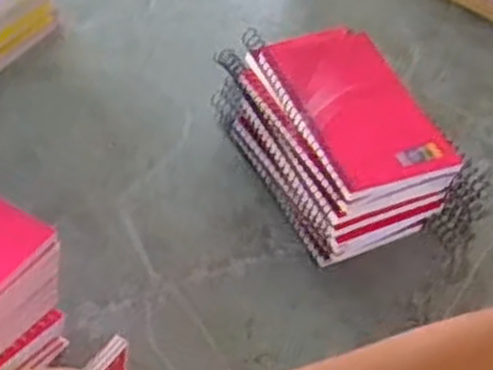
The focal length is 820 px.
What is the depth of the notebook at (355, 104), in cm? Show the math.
Edge pixels: (250, 50), (458, 168)
True size ≈ 15.4 cm
Size in pixels = sqrt((458 - 250)^2 + (168 - 50)^2) = 239 px
Distance = focal length * true size / size in pixels = 820 * 15.4 / 239 = 52.8 cm
